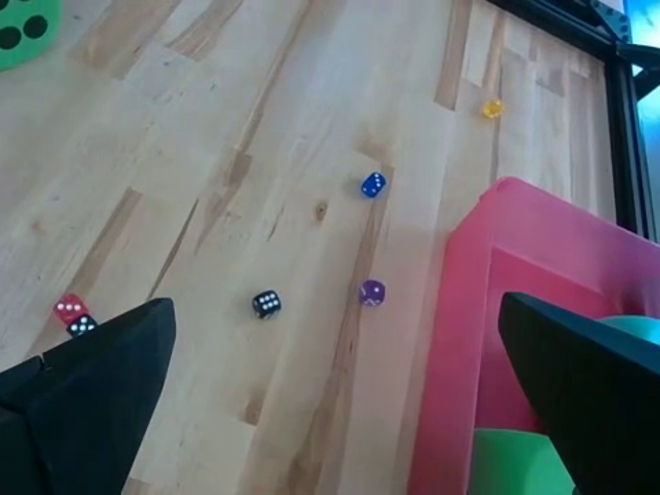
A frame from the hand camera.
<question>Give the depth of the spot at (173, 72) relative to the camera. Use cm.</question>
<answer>approx. 33.8 cm</answer>
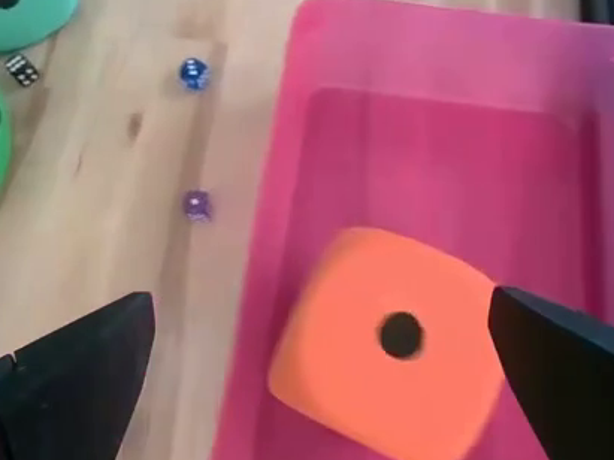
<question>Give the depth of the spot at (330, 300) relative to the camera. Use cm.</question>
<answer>approx. 18.8 cm</answer>
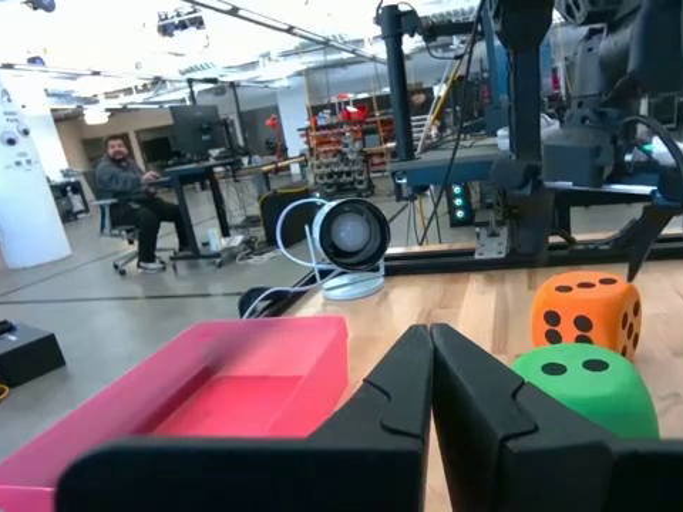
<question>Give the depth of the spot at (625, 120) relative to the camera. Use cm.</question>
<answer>approx. 34.7 cm</answer>
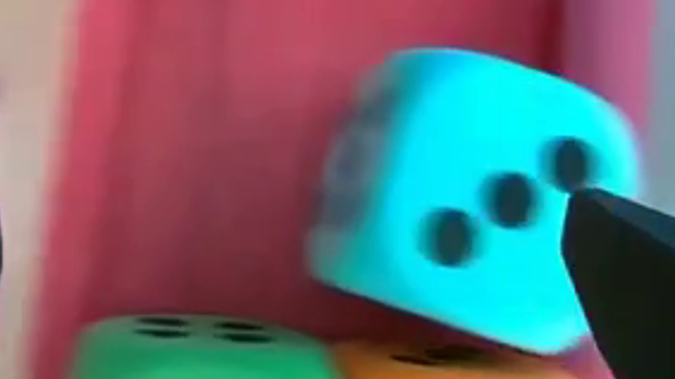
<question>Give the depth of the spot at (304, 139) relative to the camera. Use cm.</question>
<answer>approx. 30.5 cm</answer>
